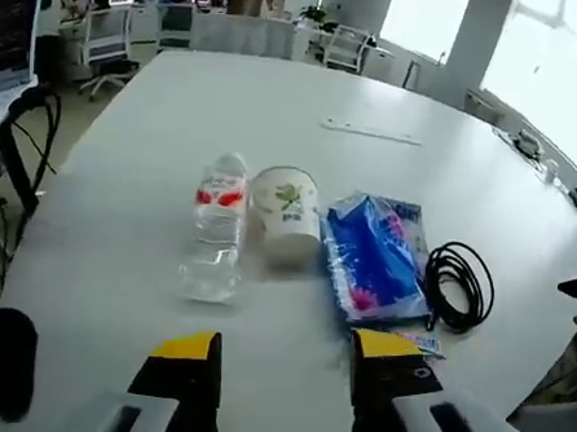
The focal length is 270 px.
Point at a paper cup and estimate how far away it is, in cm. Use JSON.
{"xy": [285, 190], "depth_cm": 25.7}
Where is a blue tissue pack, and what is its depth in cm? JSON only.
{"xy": [374, 234], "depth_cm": 26.5}
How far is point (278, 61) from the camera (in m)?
0.92
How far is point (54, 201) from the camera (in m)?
0.25
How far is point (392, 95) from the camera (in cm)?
93.1
